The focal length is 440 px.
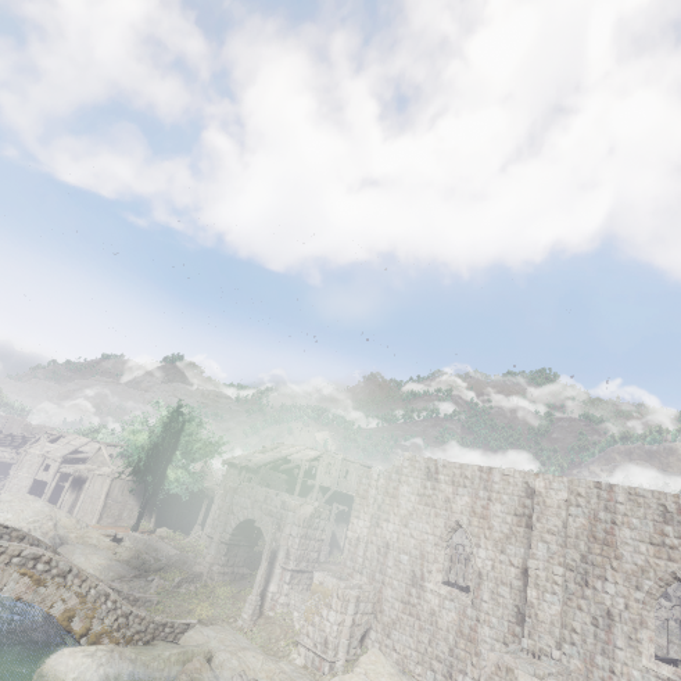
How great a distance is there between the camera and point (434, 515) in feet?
73.0

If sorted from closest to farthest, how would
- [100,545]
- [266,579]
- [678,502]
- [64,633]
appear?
[678,502] → [64,633] → [266,579] → [100,545]

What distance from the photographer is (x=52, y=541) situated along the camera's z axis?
104ft

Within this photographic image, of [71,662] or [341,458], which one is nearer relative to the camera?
[71,662]

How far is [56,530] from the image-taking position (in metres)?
34.1

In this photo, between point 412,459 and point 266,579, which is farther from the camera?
point 266,579

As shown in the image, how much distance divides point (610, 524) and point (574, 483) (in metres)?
1.95

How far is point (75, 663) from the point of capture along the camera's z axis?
1685 centimetres

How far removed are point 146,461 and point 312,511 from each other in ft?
84.2

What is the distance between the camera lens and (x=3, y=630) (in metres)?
19.8

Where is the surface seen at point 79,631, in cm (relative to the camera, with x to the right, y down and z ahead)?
(-1063, 1199, 1790)

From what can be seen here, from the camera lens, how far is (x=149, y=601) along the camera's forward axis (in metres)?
24.1

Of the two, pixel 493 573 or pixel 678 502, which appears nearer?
pixel 678 502

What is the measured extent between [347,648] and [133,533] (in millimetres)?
27822

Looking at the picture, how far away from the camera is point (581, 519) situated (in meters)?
18.3

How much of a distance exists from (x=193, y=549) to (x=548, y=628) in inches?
1153

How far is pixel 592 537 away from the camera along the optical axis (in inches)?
702

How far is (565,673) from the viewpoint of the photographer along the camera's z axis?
16.1 meters

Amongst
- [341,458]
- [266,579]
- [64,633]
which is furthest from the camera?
[341,458]

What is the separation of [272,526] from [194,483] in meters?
22.4

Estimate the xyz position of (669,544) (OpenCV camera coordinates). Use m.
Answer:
(11.96, 7.54, 16.33)

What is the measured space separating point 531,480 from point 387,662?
970 centimetres

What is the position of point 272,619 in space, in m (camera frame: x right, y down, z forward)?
(-3.66, 15.11, 23.71)
